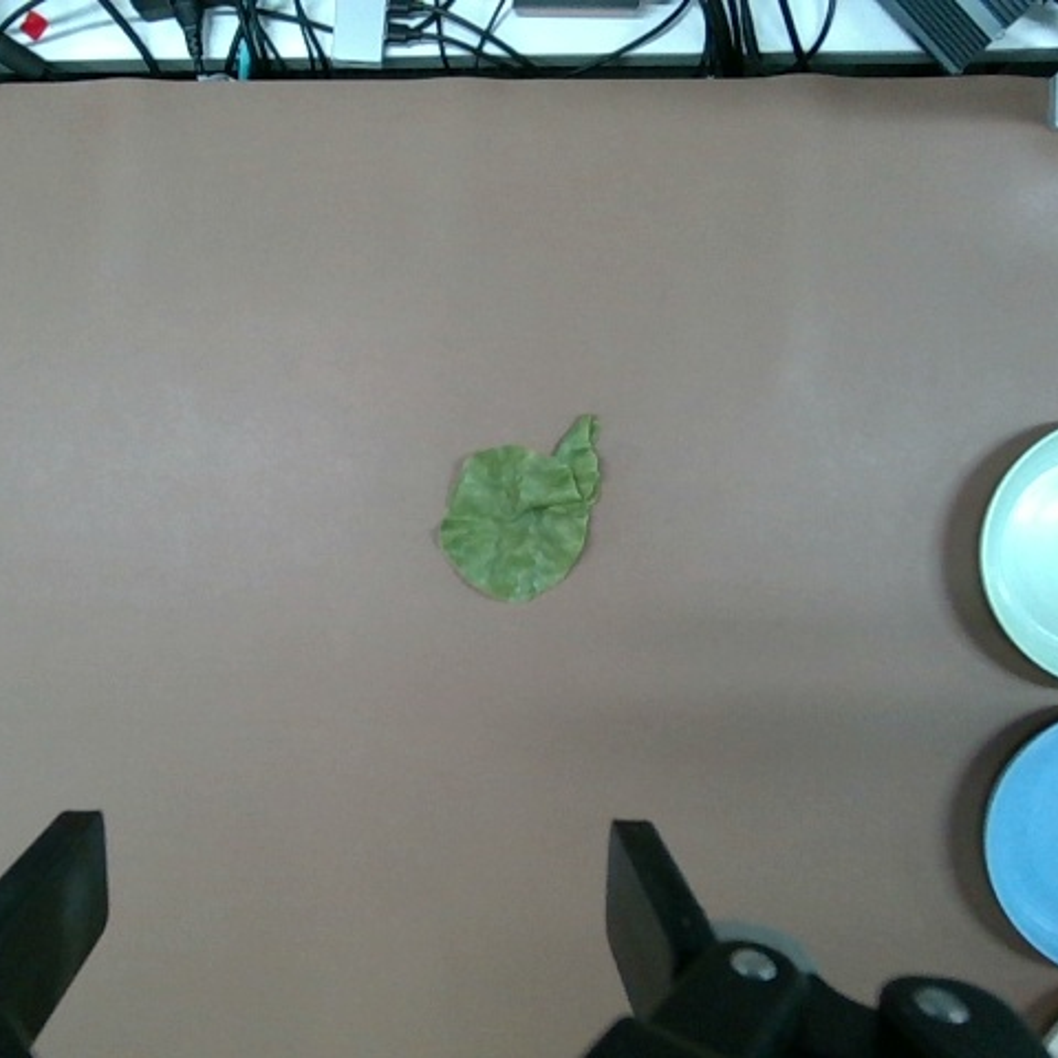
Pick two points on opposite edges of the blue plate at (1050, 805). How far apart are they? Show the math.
Physical size ~ 16.2 cm
Opposite edges: (1048, 730), (1048, 957)
Apparent size = 957 - 730 = 227 px
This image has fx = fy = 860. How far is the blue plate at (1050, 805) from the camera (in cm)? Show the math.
Depth = focal length * physical size / apparent size = 860 * 16.2 / 227 = 61.4 cm
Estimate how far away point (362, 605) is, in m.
0.687
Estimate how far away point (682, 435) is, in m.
0.675
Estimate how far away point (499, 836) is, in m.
0.682
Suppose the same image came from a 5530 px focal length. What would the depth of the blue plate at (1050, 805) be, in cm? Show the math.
Depth = focal length * physical size / apparent size = 5530 * 16.2 / 227 = 394.7 cm
